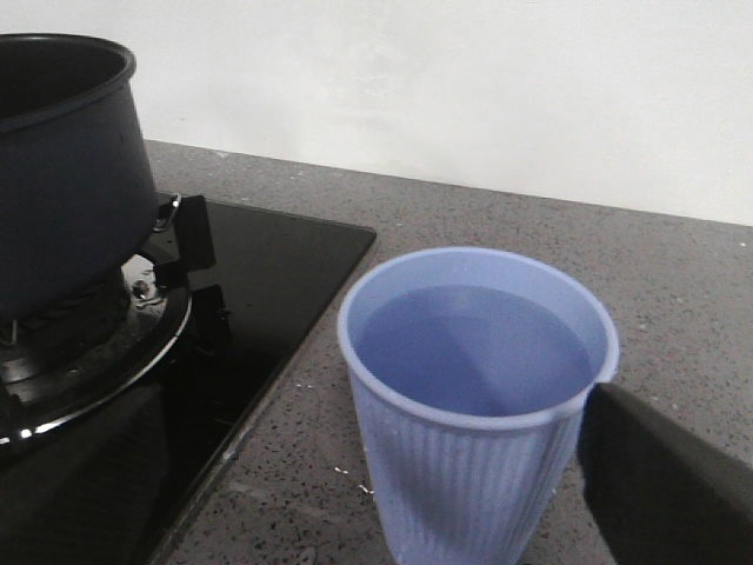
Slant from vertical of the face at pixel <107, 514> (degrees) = 5
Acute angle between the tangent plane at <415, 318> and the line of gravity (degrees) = 15
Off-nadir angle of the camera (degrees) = 54
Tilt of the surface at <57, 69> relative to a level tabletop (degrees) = 78
